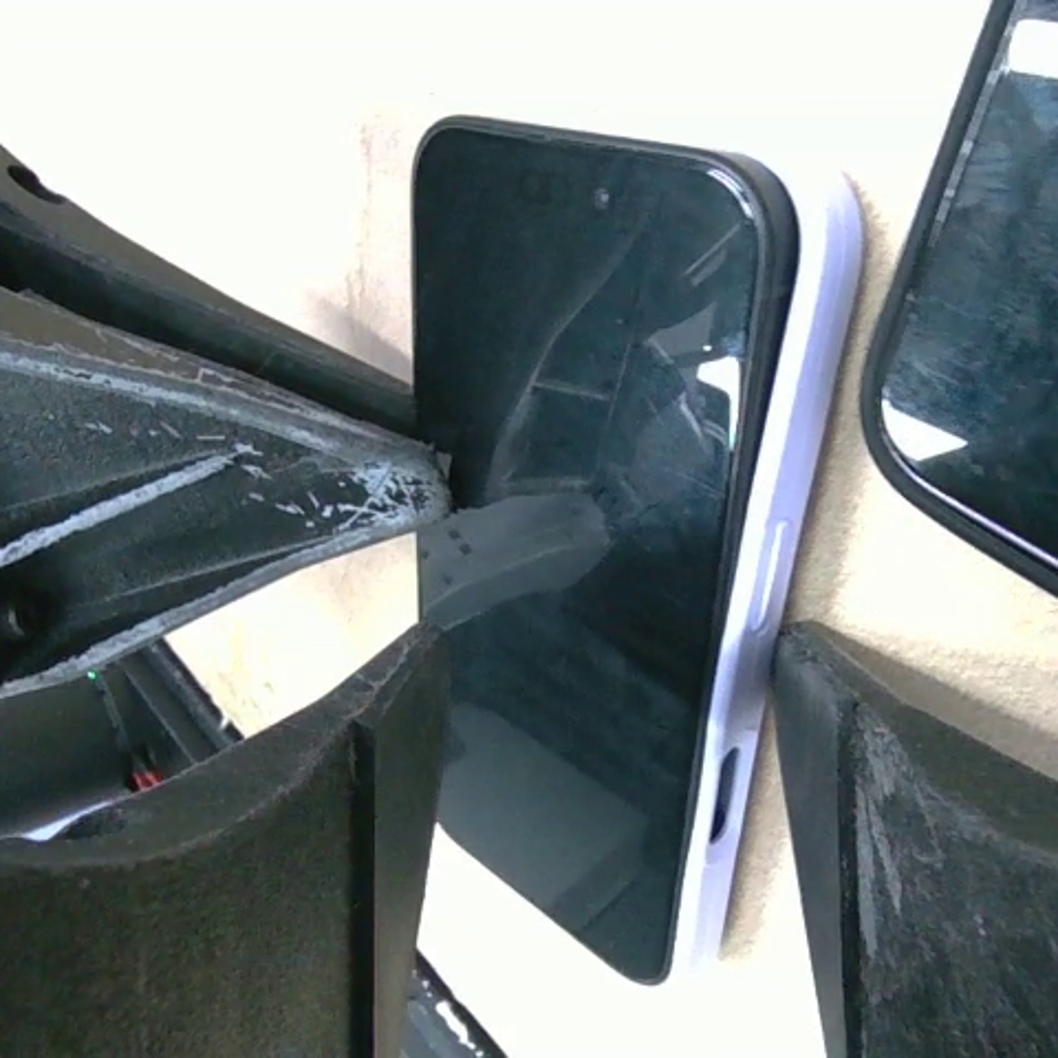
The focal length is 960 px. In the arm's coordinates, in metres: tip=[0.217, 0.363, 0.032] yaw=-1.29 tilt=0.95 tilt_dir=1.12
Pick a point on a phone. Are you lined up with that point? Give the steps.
Phone: at (633, 270)
Spot straight below the gripper: (630, 634)
Offset right in the image ≈ 0.004 m
Offset up in the image ≈ 0.056 m
Image right, in the arm's axes = (cos(yaw), sin(yaw)) = (cos(-1.29), sin(-1.29)) = (0.277, -0.961)
Image up, in the arm's axes = (-sin(yaw), cos(yaw)) = (0.961, 0.277)
Move = offset right × image right + offset up × image up = 0.004 × (0.277, -0.961) + 0.056 × (0.961, 0.277) = (0.055, 0.012) m
New position = tip + move = (0.217, 0.363) + (0.055, 0.012) = (0.272, 0.375) m
Length of the move = √(0.055² + 0.012²) = 0.056 m
Lined up (within 0.02 m)? 0.056 ≥ 0.02, so no
